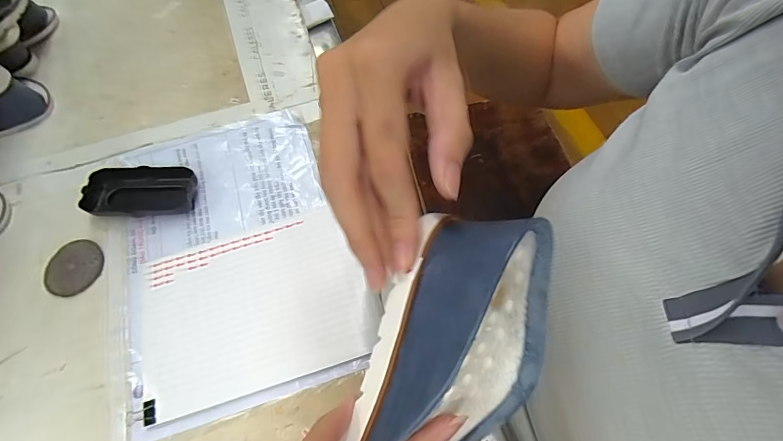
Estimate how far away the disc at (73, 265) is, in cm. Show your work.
Opposite edges: (45, 268), (103, 268)
True size: about 5.8 cm
Apparent size = 103 - 45 = 58 px
Focal length: about 400 px
Distance from the camera = focal length * true size / apparent size = 400 * 5.8 / 58 = 40.0 cm
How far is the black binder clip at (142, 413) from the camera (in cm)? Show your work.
Opposite edges: (148, 399), (148, 426)
True size: about 2.3 cm
Apparent size = 426 - 399 = 27 px
Distance from the camera = focal length * true size / apparent size = 400 * 2.3 / 27 = 34.1 cm
